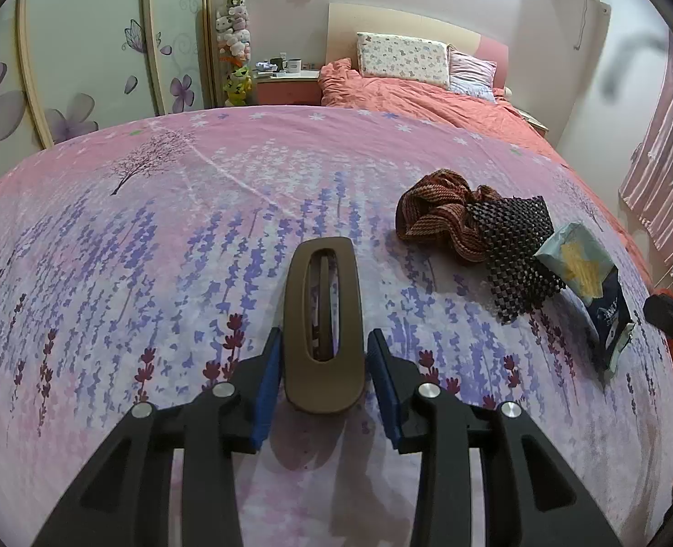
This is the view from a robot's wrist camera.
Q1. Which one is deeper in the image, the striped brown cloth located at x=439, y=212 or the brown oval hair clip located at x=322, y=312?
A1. The striped brown cloth

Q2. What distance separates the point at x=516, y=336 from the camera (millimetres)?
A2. 142 mm

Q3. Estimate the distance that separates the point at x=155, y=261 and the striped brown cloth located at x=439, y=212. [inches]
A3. 7.1 in

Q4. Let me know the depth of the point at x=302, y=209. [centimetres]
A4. 19.2 cm

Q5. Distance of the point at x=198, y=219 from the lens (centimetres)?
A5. 17.9 cm

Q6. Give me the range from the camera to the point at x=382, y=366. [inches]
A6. 3.5 in

